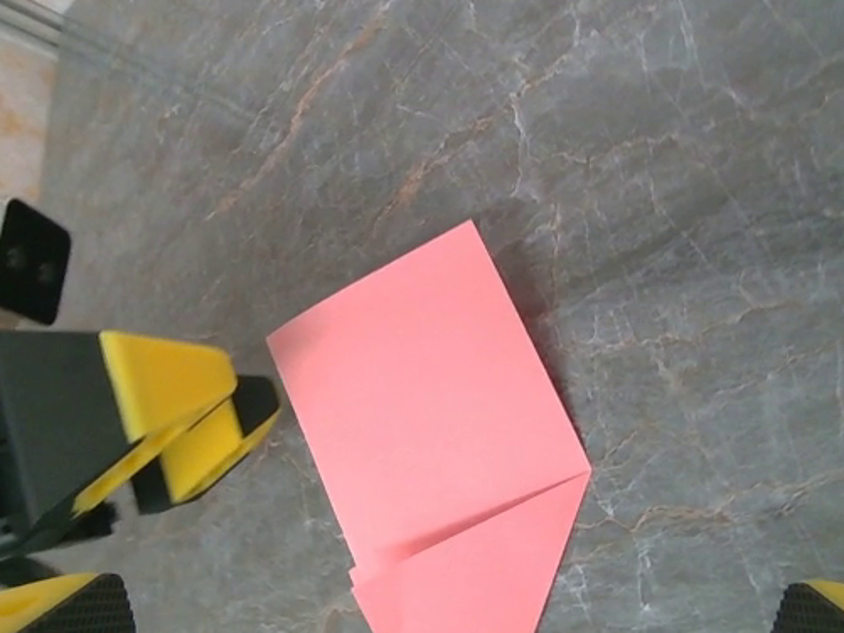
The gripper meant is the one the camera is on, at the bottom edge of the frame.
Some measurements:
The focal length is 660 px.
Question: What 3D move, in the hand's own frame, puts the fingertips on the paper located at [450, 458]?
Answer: Left 0.001 m, then down 0.063 m, then forward 0.128 m

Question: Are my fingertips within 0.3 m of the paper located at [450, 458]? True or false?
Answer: True

